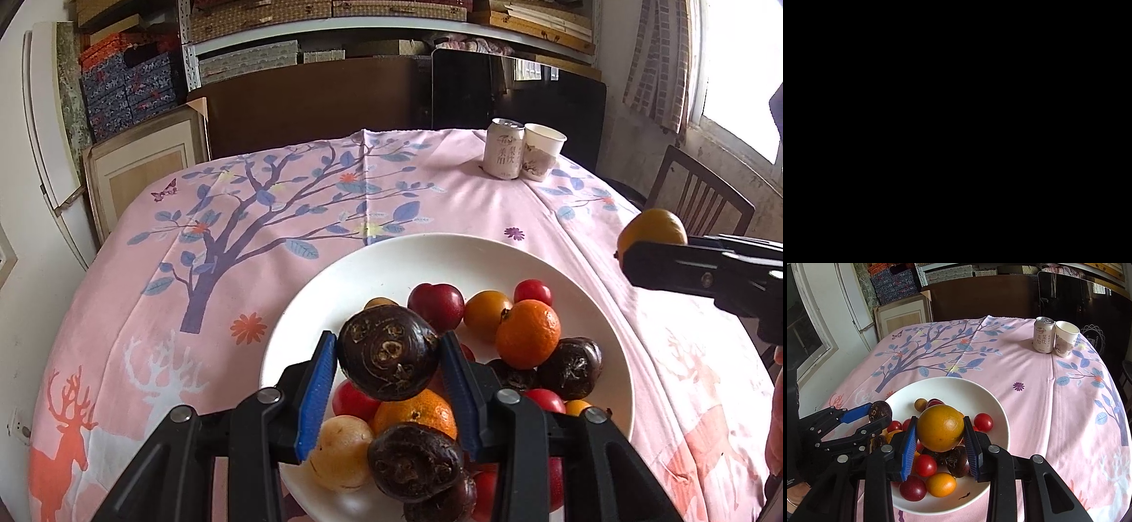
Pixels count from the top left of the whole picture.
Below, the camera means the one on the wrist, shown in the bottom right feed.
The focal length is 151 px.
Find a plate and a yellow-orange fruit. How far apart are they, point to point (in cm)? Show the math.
Plate: pixel (964, 392), depth ≈ 28.9 cm
Yellow-orange fruit: pixel (940, 428), depth ≈ 9.7 cm
Offset across the image ≈ 4.7 cm
Depth offset = 28.9 − 9.7 = 19.2 cm
Total distance = √(offset across the image² + depth offset²) = √(4.7² + 19.2²) = 19.8 cm
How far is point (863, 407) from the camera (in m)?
0.207
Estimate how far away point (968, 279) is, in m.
0.934
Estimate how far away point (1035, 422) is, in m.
0.223
